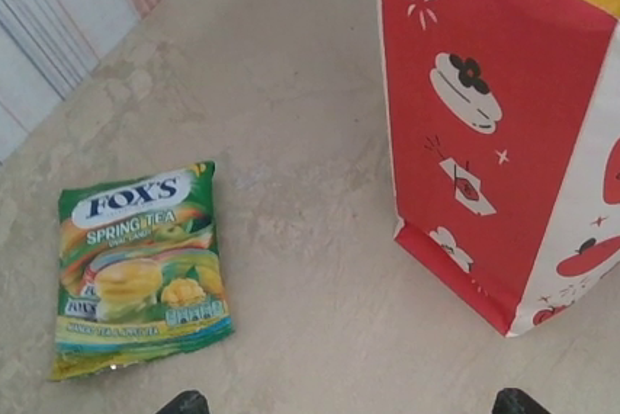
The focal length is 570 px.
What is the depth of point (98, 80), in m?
0.568
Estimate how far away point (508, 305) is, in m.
0.362
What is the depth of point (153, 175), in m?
0.497
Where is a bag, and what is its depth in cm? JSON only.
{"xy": [555, 124], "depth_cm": 21.5}
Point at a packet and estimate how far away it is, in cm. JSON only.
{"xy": [141, 289], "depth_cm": 41.1}
